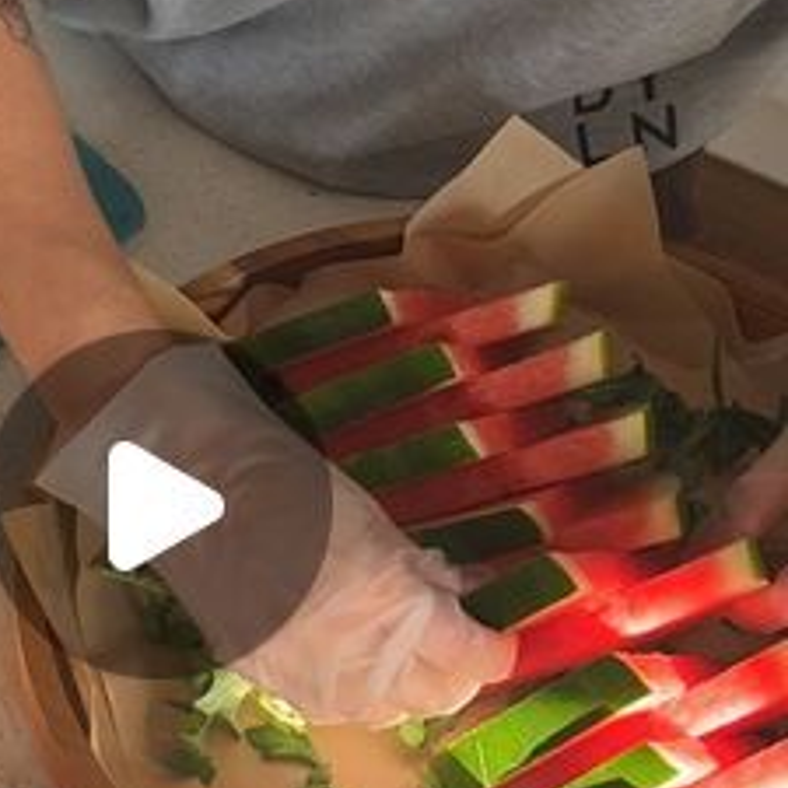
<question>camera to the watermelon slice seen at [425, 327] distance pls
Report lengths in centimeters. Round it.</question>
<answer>100 centimetres</answer>
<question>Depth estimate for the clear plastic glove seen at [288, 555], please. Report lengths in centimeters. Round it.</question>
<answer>93 centimetres</answer>
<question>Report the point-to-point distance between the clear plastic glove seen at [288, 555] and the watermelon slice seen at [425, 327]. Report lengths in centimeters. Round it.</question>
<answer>12 centimetres</answer>
